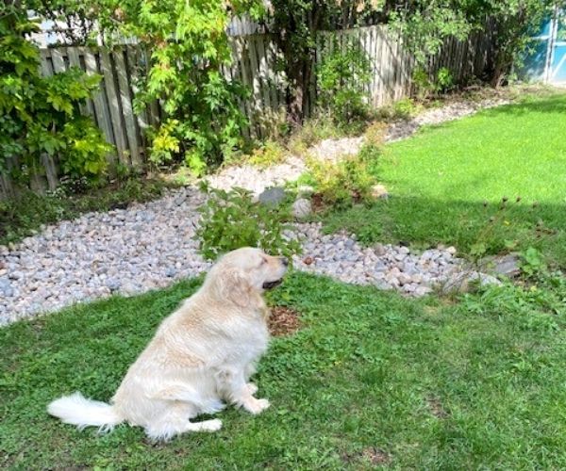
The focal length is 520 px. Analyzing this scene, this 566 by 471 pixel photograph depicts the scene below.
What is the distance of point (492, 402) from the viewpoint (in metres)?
3.02

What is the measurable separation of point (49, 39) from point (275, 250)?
680 centimetres

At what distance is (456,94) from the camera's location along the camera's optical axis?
1358cm

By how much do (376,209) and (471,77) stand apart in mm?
10250

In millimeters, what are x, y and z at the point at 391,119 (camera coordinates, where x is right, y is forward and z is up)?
(2340, 11305, 2523)

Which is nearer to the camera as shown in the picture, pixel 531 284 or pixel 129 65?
pixel 531 284

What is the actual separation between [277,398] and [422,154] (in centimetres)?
601

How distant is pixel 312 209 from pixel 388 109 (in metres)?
6.19

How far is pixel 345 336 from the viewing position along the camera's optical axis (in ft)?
12.3

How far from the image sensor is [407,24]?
1036 centimetres

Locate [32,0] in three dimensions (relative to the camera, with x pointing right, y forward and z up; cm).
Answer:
(-310, 646, 291)

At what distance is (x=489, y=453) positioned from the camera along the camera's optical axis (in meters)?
2.68

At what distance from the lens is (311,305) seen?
4.17m

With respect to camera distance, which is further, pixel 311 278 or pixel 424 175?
pixel 424 175

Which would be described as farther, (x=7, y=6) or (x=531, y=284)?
(x=7, y=6)

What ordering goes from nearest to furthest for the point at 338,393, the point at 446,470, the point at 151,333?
the point at 446,470 < the point at 338,393 < the point at 151,333

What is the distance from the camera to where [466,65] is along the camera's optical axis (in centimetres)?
1447

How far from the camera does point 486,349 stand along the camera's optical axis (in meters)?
3.54

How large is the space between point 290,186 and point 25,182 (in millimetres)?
3415

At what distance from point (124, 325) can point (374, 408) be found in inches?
81.8

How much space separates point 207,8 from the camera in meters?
6.80

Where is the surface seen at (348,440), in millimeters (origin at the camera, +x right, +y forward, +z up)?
(353, 2811, -1105)

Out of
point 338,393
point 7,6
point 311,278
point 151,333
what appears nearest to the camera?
point 338,393
